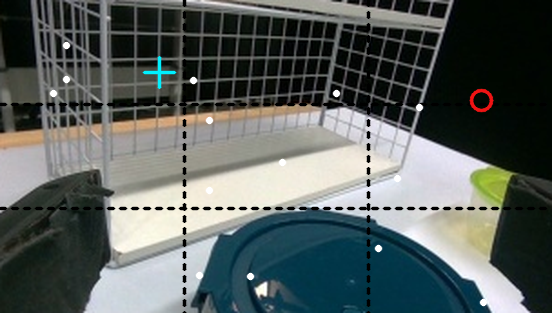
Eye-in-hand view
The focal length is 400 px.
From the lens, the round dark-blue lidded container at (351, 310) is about eight inches away.
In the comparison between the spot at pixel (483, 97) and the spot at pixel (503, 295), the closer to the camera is the spot at pixel (503, 295).
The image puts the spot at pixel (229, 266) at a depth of eight inches.
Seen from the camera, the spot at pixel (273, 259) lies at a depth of nine inches.
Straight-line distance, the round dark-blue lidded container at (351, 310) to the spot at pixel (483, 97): forty-nine inches.
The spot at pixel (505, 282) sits fourteen inches from the camera.
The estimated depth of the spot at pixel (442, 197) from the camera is nineteen inches.
